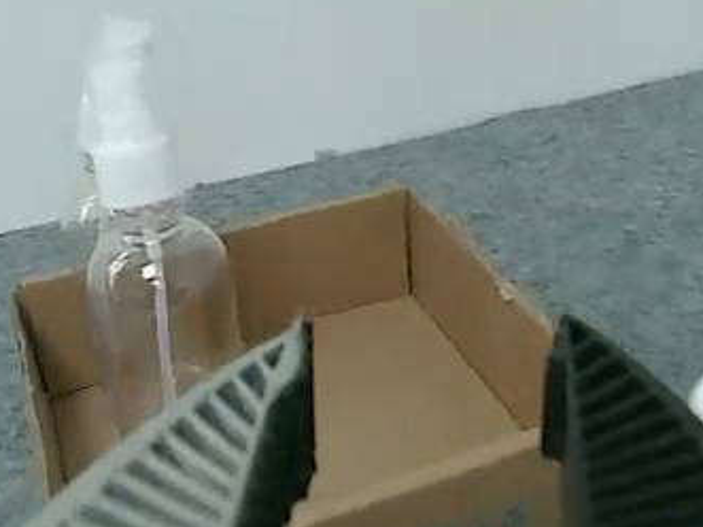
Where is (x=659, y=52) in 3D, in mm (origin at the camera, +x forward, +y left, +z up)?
(614, -203, 139)

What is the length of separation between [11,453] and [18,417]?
0.019 meters

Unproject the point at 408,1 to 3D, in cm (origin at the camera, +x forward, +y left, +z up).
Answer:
(52.2, -3.2, 14.6)

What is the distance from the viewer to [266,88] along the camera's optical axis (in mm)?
517

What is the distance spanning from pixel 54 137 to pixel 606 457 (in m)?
0.434

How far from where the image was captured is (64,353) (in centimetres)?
39.0

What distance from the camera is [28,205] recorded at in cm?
50.2

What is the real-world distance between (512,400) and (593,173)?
0.193 m

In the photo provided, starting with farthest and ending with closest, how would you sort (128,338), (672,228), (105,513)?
1. (672,228)
2. (128,338)
3. (105,513)

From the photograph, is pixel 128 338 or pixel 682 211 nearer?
pixel 128 338

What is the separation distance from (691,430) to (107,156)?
23.4 centimetres

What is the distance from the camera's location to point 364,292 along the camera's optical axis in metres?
0.428

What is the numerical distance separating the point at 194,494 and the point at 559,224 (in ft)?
1.313

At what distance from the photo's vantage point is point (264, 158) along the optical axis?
551 mm

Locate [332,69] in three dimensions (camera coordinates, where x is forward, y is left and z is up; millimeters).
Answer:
(525, 11, 107)

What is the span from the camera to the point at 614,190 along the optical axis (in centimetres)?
50.0

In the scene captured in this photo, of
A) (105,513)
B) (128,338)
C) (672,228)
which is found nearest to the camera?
(105,513)

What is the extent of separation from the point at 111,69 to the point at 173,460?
0.209m

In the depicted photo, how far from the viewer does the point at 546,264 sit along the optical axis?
452mm

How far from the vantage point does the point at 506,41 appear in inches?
22.26

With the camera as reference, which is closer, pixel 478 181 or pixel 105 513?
pixel 105 513

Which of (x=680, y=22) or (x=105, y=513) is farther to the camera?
(x=680, y=22)

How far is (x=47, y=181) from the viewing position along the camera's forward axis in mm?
500
